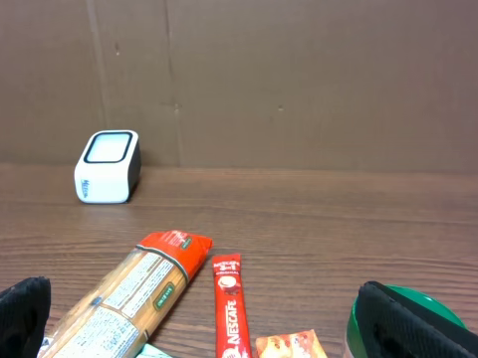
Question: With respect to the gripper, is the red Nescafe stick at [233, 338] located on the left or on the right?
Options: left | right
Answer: right

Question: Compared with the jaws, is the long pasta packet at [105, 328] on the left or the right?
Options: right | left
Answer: left

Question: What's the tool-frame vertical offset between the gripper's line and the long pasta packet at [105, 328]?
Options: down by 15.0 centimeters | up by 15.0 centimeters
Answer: down by 15.0 centimeters

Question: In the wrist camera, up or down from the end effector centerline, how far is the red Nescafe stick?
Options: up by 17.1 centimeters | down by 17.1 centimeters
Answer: down by 17.1 centimeters

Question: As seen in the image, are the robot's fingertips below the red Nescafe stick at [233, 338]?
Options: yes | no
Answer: no

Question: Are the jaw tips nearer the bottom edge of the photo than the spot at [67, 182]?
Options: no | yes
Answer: yes

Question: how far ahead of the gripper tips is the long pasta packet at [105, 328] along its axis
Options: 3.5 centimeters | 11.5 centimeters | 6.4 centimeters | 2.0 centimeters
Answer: 11.5 centimeters

